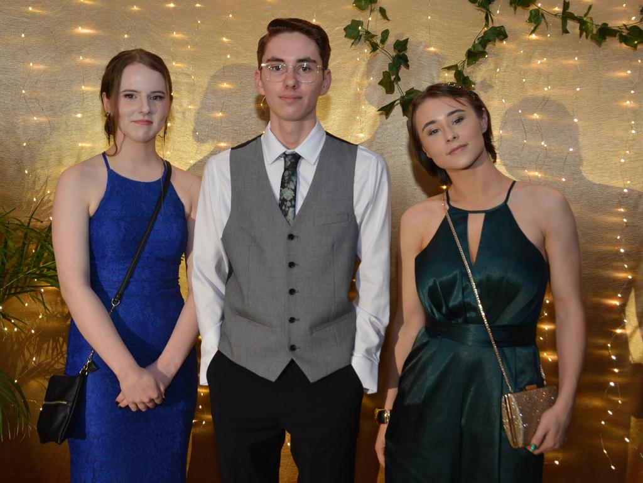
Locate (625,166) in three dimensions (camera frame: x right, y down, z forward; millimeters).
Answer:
(1411, -348, 2955)

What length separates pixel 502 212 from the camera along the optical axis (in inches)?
82.8

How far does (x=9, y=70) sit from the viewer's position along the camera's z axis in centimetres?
305

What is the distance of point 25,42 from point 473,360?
2.52 meters

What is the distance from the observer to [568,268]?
81.0 inches

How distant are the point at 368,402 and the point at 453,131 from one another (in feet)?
4.89

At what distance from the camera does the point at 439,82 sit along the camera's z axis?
3.02 metres

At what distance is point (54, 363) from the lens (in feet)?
10.2

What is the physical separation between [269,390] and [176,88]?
5.73ft

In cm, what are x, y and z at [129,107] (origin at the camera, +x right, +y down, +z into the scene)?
(-67, -47, 222)

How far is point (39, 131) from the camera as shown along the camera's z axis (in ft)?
10.1

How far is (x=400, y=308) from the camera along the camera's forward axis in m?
2.32

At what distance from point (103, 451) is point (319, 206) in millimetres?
1114

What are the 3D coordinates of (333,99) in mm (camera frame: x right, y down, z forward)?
(59, -683, 3072)

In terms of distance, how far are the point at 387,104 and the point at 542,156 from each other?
765 mm

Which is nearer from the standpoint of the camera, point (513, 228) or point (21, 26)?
point (513, 228)

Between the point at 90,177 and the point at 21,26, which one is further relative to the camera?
the point at 21,26

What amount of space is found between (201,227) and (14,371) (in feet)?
5.44

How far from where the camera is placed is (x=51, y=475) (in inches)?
123

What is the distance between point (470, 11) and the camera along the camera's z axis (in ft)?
9.77

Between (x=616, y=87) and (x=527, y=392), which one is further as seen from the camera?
(x=616, y=87)
